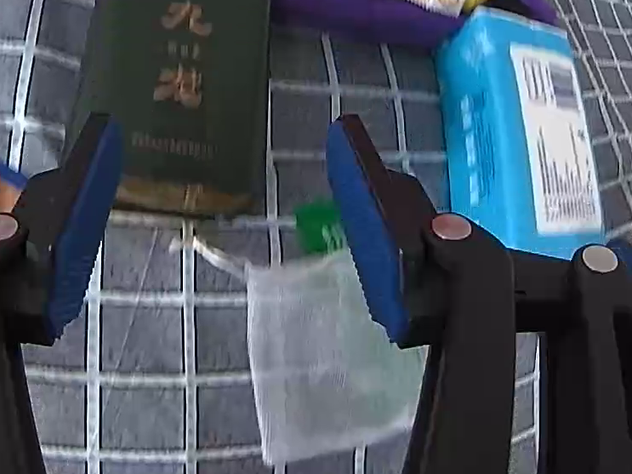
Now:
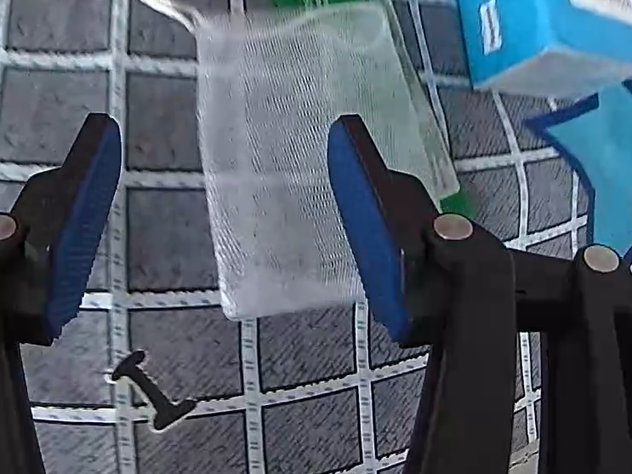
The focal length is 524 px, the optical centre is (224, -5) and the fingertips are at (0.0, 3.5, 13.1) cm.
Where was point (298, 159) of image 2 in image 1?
[318, 355]
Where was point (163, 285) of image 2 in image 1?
[221, 444]
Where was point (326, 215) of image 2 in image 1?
[336, 392]
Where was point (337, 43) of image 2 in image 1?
[350, 276]
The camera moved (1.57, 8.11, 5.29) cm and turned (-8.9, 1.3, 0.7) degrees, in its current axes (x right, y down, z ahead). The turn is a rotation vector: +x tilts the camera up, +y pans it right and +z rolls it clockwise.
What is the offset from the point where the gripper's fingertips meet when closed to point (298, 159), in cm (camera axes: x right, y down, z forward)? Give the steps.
In image 1: (318, 355)
Lens distortion: too large to triangulate
Estimated depth ≈ 17.7 cm
Right of the camera ≈ 2.6 cm
Down from the camera ≈ 5.8 cm
From the fingertips = (right, down, depth) − fingertips = (2.6, 5.8, 17.7) − (0.0, 3.5, 13.1) = (2.6, 2.3, 4.6) cm
Between the fingers? no
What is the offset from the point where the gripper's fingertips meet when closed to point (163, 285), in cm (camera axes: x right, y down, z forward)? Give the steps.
In image 1: (221, 444)
Lens distortion: too large to triangulate
Estimated depth ≈ 14.5 cm
Right of the camera ≈ -1.9 cm
Down from the camera ≈ 9.1 cm
From the fingertips = (right, down, depth) − fingertips = (-1.9, 9.1, 14.5) − (0.0, 3.5, 13.1) = (-1.9, 5.6, 1.4) cm
Between the fingers? no
